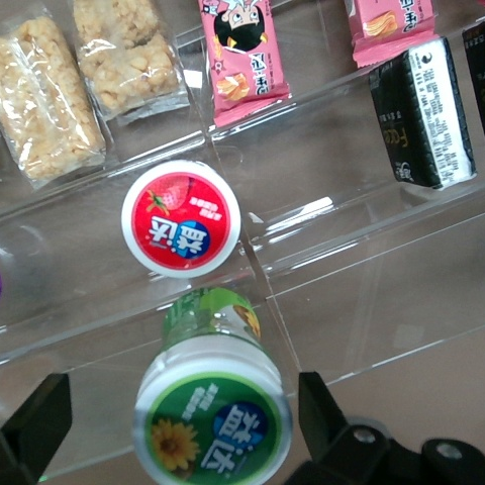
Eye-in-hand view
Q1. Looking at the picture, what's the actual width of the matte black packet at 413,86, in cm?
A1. 4.5 cm.

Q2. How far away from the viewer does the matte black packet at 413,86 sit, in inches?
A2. 7.7 in.

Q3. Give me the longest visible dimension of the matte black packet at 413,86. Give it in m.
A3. 0.072 m.

